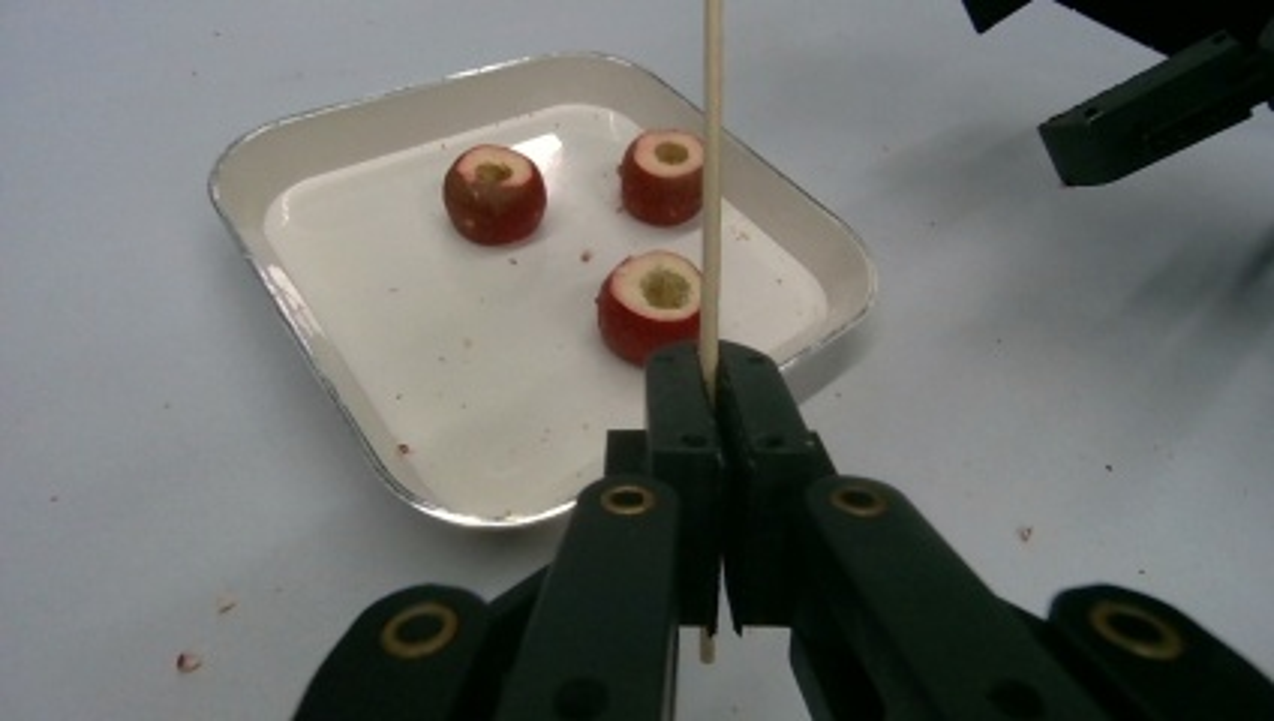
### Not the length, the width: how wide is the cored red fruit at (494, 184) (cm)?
About 2.9 centimeters.

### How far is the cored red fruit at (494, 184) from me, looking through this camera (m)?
About 0.185 meters.

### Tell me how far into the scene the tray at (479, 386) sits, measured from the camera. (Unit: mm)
About 165 millimeters.

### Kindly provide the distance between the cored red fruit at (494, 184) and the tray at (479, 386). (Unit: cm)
About 6.0 centimeters.

